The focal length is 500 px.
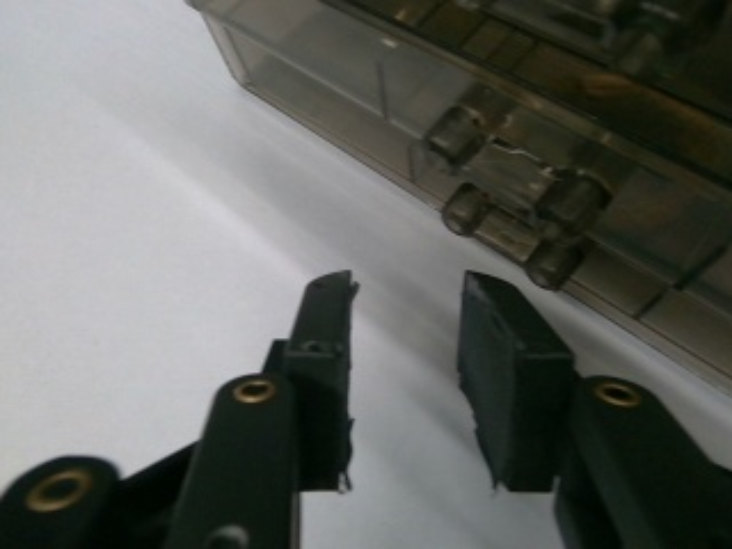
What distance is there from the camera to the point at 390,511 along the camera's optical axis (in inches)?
4.82

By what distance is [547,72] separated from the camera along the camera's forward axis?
8.3cm

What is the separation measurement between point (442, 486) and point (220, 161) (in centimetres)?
12.5

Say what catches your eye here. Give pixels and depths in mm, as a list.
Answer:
- drawer box (605,138): 81 mm

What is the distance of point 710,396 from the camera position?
0.398 feet

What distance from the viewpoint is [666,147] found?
76 millimetres

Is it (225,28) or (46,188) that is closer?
(225,28)

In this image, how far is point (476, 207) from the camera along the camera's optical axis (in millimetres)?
128

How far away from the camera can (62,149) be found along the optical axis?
186mm

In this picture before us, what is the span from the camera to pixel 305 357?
0.239 ft

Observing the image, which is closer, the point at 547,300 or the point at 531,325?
the point at 531,325

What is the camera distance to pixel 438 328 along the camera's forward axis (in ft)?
0.453

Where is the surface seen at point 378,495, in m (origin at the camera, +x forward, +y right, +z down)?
(0.124, 0.003, 0.055)

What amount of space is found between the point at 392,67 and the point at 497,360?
66mm

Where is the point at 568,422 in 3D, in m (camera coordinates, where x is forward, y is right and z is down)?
(0.071, 0.029, 0.021)

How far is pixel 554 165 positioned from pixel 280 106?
0.111 meters

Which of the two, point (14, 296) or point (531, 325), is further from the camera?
point (14, 296)

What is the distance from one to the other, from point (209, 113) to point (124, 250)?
5.9 centimetres
